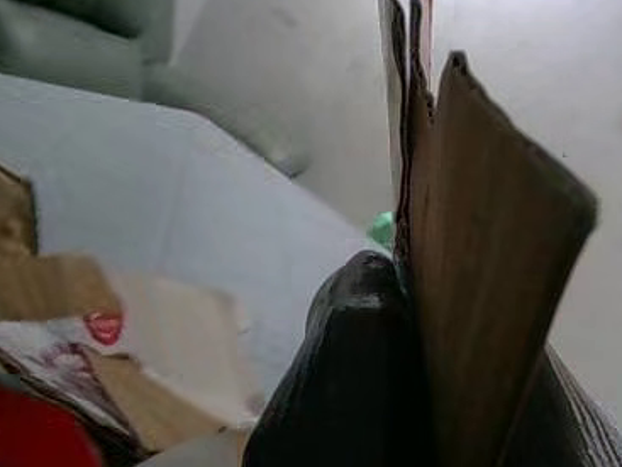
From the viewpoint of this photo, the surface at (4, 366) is 25.9cm away.
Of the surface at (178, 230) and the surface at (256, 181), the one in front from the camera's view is the surface at (178, 230).
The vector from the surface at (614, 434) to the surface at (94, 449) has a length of 20.0cm.
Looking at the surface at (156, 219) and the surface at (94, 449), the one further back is the surface at (156, 219).
